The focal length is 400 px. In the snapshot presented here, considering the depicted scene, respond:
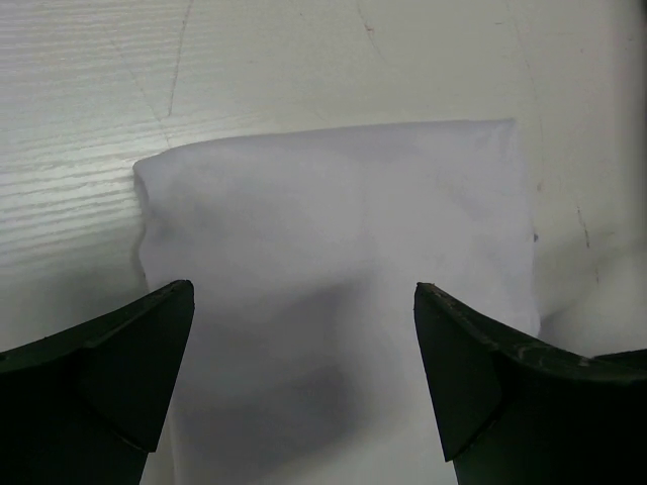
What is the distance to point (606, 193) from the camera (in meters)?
0.310

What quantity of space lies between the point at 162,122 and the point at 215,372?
0.384 feet

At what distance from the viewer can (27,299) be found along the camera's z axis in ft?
0.512

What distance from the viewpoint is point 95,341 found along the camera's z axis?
0.089 m

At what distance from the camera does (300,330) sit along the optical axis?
0.206 m

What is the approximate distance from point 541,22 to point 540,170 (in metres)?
0.100

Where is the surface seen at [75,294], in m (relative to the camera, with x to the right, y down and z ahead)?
(-0.099, 0.020, 0.163)

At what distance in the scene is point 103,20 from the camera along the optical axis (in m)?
0.161

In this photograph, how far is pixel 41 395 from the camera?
7.0 centimetres

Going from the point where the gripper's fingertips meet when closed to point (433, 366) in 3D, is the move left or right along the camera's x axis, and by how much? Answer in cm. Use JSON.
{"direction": "right", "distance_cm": 4.2}

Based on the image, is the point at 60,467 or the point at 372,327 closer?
the point at 60,467

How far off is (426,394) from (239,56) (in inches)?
8.54

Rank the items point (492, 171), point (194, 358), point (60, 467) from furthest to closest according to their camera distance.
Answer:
point (492, 171) > point (194, 358) > point (60, 467)

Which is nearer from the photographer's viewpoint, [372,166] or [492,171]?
[372,166]

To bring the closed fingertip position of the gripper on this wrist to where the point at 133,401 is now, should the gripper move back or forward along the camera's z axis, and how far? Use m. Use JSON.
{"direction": "back", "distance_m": 0.046}

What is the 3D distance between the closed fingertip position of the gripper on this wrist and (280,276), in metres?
0.052

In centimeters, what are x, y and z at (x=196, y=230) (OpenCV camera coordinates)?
(-5.5, -0.7, 18.1)

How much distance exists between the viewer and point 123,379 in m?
0.098

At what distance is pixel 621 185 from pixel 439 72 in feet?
0.657

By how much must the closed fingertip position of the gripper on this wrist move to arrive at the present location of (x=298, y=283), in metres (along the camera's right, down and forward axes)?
(-0.003, 0.002, 0.055)

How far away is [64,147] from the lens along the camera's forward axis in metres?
0.158

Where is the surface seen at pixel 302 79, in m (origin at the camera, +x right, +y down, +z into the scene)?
(-0.007, -0.084, 0.199)

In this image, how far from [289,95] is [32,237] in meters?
0.129

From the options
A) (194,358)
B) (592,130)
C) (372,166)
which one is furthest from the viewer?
(592,130)

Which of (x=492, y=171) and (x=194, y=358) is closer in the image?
(x=194, y=358)

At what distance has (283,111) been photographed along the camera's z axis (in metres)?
0.195

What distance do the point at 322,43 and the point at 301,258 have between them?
4.35 inches
